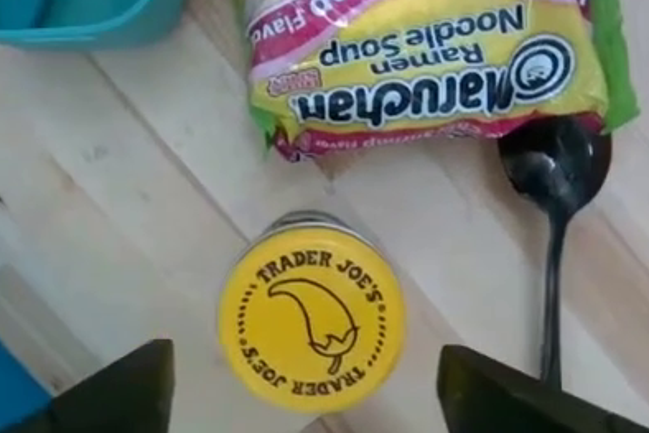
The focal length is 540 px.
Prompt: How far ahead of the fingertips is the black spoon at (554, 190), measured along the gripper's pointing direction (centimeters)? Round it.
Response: 11 cm.

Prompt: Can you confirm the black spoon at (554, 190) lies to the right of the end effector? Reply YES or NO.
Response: YES.

